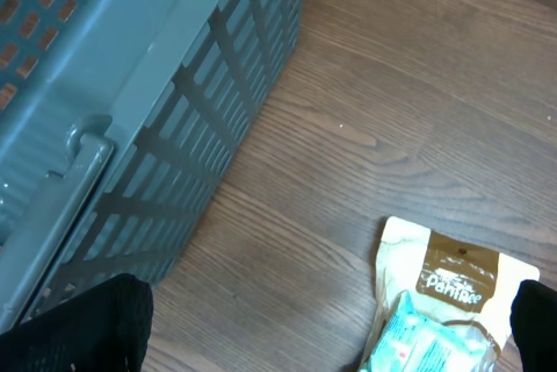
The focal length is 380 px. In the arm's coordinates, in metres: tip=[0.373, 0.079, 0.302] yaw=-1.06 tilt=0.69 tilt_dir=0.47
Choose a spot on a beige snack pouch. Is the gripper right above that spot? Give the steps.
Beige snack pouch: at (456, 280)
Going straight down, the gripper lands at: (316, 263)
Offset right in the image ~ 0.132 m
Offset up in the image ~ -0.014 m
Image right, in the arm's axes = (cos(yaw), sin(yaw)) = (cos(-1.06), sin(-1.06)) = (0.489, -0.872)
Image up, in the arm's axes = (-sin(yaw), cos(yaw)) = (0.872, 0.489)
Move = offset right * image right + offset up * image up = 0.132 * (0.489, -0.872) + (-0.014) * (0.872, 0.489) = (0.052, -0.122) m
Goal = tip + move = (0.373, 0.079) + (0.052, -0.122) = (0.425, -0.043) m
Distance to move = sqrt(0.052**2 + (-0.122)**2) = 0.133 m
Lined up (within 0.02 m)? 0.133 >= 0.02, so no
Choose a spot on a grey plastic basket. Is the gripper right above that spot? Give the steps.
Grey plastic basket: at (123, 50)
Going straight down, the gripper lands at: (316, 263)
Offset right in the image ~ -0.223 m
Offset up in the image ~ 0.232 m
Image right, in the arm's axes = (cos(yaw), sin(yaw)) = (cos(-1.06), sin(-1.06)) = (0.489, -0.872)
Image up, in the arm's axes = (-sin(yaw), cos(yaw)) = (0.872, 0.489)
Move = offset right * image right + offset up * image up = -0.223 * (0.489, -0.872) + 0.232 * (0.872, 0.489) = (0.093, 0.308) m
Goal = tip + move = (0.373, 0.079) + (0.093, 0.308) = (0.466, 0.387) m
Distance to move = sqrt(0.093**2 + 0.308**2) = 0.322 m
Lined up (within 0.02 m)? 0.322 >= 0.02, so no
